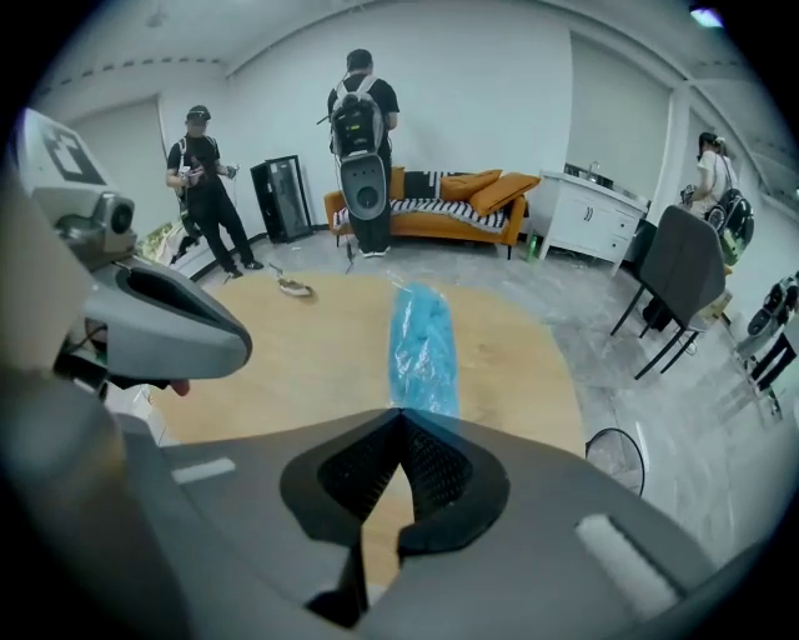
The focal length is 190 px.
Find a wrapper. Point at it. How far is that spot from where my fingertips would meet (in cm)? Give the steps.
Where the fingertips would meet: at (391, 405), depth ≈ 10.7 cm
Wrapper: at (422, 339), depth ≈ 13.1 cm
Forward = object depth - fingertip depth = 13.1 - 10.7 = 2.4 cm
Right of the fingertips ≈ 2.1 cm
Down from the fingertips ≈ -3.7 cm
Straight-line distance = √(forward² + right² + down²) = √(2.4² + 2.1² + (-3.7)²) = 4.9 cm
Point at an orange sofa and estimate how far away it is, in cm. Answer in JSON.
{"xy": [438, 206], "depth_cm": 141.3}
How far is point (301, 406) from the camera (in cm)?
23.1
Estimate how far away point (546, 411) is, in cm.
20.7
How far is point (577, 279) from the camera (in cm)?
126.6
